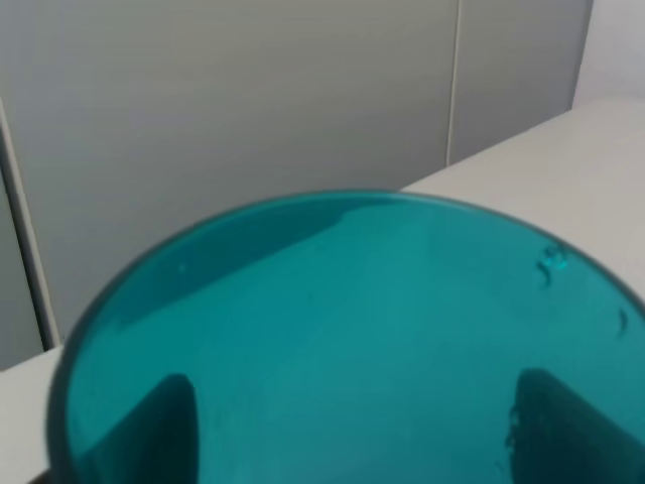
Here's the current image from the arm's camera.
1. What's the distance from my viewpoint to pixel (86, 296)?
39.9 centimeters or so.
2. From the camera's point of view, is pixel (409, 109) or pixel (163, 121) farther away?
It would be pixel (409, 109).
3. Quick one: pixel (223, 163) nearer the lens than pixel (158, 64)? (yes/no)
no
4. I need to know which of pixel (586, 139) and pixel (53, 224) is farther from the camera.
I'd go with pixel (586, 139).
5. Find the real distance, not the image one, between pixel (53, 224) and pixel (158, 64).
~11.4 centimeters
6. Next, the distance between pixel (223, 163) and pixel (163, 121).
It comes to 5.5 centimeters.
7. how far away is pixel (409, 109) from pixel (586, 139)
~14.1 centimeters
